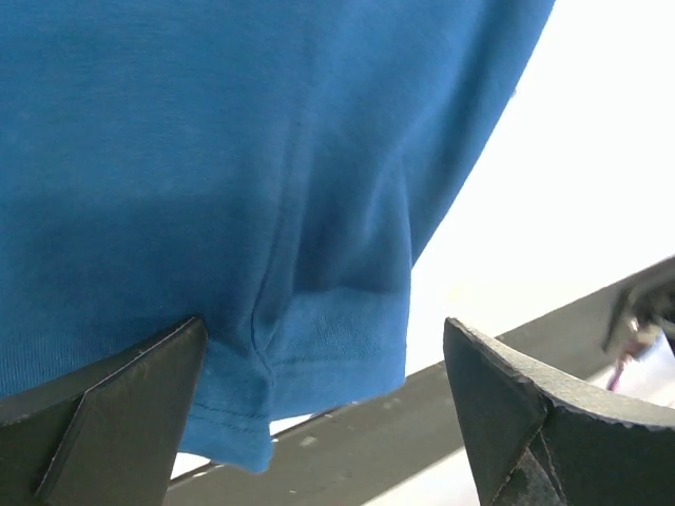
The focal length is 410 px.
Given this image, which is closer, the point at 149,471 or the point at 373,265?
the point at 149,471

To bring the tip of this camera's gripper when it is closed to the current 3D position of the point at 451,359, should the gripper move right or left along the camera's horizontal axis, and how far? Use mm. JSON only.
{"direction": "right", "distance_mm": 44}

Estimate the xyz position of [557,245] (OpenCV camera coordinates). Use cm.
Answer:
(13.0, -0.7, 25.0)

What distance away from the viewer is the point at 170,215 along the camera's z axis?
12.1cm

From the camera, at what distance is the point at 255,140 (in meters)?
0.121

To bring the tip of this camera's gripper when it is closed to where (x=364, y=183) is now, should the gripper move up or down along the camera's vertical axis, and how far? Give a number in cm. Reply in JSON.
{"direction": "up", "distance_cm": 4.9}

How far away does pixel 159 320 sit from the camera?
13.5 centimetres

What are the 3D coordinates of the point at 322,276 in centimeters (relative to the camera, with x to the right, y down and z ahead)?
(-0.8, 0.7, 15.1)

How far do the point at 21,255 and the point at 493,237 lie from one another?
0.637 ft

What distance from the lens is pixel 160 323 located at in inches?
5.31

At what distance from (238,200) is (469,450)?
101 millimetres

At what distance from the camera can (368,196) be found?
0.143m

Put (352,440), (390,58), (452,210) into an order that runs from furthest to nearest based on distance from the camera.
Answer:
(352,440), (452,210), (390,58)

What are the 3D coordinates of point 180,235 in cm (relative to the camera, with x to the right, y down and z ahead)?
(-5.0, -0.6, 12.5)

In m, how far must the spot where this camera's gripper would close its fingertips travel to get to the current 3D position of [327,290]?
0.013

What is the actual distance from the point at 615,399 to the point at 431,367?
174 mm

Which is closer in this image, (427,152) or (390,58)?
(390,58)

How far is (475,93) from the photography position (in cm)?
14.9

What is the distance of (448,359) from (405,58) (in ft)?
0.327

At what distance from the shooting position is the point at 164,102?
0.349 ft

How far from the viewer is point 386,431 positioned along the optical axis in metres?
0.253

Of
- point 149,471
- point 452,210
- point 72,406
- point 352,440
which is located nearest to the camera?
point 72,406

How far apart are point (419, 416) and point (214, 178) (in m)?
0.209

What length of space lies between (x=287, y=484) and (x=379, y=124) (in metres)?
0.198

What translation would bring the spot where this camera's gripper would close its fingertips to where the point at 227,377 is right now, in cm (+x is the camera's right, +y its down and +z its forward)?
(-3.5, 2.1, 0.4)

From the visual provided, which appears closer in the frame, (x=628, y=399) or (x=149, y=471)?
(x=628, y=399)

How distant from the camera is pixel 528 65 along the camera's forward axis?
165mm
